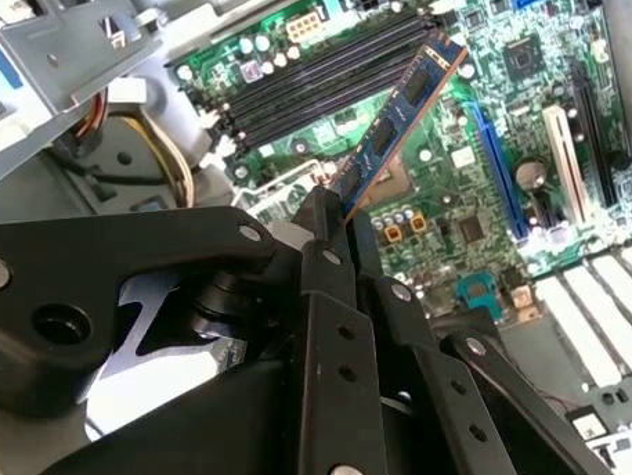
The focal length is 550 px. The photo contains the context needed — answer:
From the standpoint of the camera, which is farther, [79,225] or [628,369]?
[628,369]

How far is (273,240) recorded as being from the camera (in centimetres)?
11.5

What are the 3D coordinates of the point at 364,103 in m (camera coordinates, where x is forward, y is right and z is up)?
(0.344, 0.030, 0.084)

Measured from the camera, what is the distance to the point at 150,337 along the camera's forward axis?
10.2cm

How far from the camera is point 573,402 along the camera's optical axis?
30.4 centimetres

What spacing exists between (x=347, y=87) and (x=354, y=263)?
22.5 centimetres

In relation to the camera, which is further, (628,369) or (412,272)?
(412,272)

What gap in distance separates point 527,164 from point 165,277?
0.317 meters

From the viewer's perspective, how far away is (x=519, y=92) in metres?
0.340

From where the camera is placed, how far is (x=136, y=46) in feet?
0.971

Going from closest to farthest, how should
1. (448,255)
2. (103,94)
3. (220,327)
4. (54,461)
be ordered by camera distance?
(54,461) < (220,327) < (103,94) < (448,255)

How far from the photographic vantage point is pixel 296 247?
12.5cm

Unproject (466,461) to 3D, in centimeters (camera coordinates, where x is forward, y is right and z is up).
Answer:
(7.4, 2.0, -3.0)

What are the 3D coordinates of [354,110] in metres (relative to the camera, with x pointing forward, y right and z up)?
(0.346, 0.024, 0.080)

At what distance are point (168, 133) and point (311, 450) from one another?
32.8 centimetres

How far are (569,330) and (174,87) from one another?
29.8cm

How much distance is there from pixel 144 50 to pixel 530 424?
0.898 ft

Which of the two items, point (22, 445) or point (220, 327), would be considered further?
point (220, 327)

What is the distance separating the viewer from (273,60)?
328 millimetres

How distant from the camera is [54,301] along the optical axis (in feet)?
0.238

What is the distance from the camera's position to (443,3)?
0.313 m

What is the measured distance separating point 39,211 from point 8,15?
15.2 cm

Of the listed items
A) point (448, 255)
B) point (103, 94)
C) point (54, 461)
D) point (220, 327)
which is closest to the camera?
point (54, 461)
